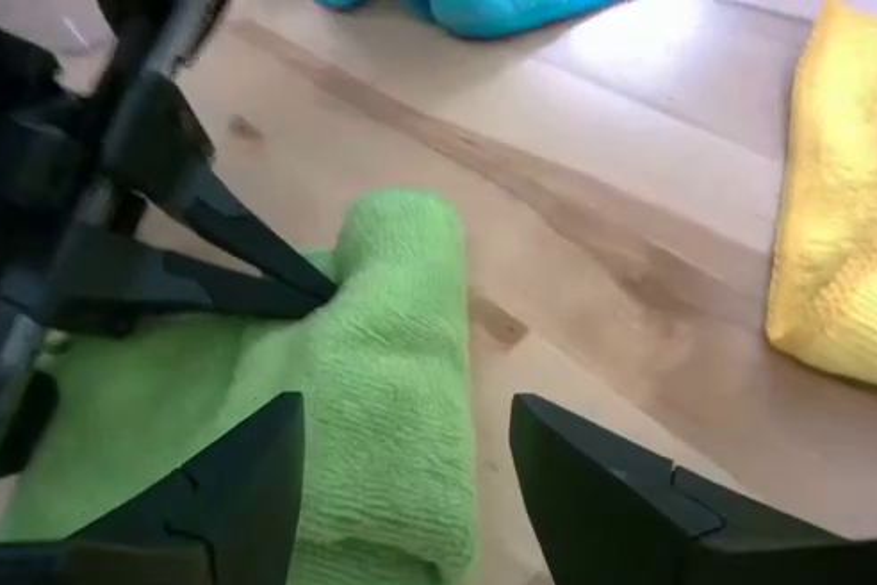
For the yellow cloth at (856, 279) to get to the green towel at (163, 389), it must be dragged across the image to the left.
In this shot, the vertical image direction of the yellow cloth at (856, 279) with respect to the green towel at (163, 389) is up.
